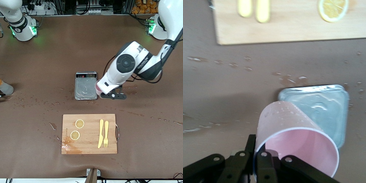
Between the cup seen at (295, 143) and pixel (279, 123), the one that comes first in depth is pixel (279, 123).
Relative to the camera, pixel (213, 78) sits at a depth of 30.2 centimetres.
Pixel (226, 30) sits 27.1 centimetres from the camera.
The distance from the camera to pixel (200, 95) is 30.6 centimetres.
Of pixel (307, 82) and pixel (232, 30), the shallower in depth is pixel (232, 30).
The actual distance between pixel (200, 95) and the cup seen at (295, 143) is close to 22.5 centimetres.
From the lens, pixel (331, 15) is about 29.8 centimetres away.
